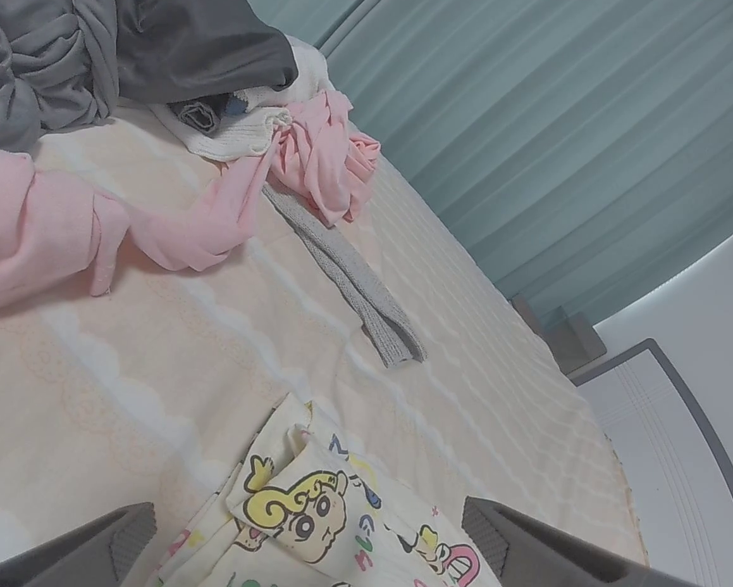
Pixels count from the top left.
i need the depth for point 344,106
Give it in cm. Approximately 33 cm
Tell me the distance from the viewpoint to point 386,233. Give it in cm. Approximately 54 cm
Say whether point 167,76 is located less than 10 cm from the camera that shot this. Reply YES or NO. NO
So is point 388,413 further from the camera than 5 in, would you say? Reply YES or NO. YES
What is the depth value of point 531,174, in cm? Approximately 128 cm
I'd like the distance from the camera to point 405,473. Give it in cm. Approximately 22 cm
